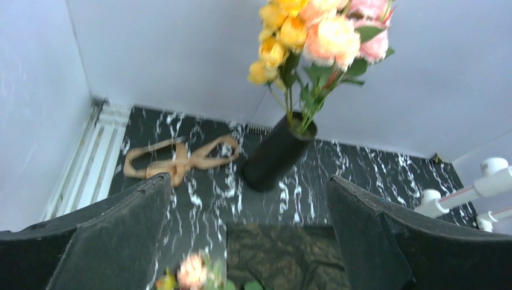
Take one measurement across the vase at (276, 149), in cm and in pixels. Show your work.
Physical size: about 8.2 cm
Edge pixels: (264, 139), (293, 164)
Size in pixels = sqrt((293 - 264)^2 + (164 - 139)^2) = 38 px
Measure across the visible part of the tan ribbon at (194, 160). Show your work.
Physical size: about 25.5 cm
Edge pixels: (124, 166), (235, 158)
Size in pixels = sqrt((235 - 124)^2 + (166 - 158)^2) = 111 px
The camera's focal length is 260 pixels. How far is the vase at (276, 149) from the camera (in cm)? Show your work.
Depth = focal length * physical size / size in pixels = 260 * 8.2 / 38 = 56.1 cm
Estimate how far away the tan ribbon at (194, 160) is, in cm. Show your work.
Depth = focal length * physical size / size in pixels = 260 * 25.5 / 111 = 59.7 cm
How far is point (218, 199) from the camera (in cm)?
59.2
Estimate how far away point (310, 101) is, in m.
0.445
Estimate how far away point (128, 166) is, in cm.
55.4
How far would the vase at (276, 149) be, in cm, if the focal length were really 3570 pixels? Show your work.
Depth = focal length * physical size / size in pixels = 3570 * 8.2 / 38 = 770.4 cm
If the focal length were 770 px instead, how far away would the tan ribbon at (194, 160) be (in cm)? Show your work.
Depth = focal length * physical size / size in pixels = 770 * 25.5 / 111 = 176.9 cm
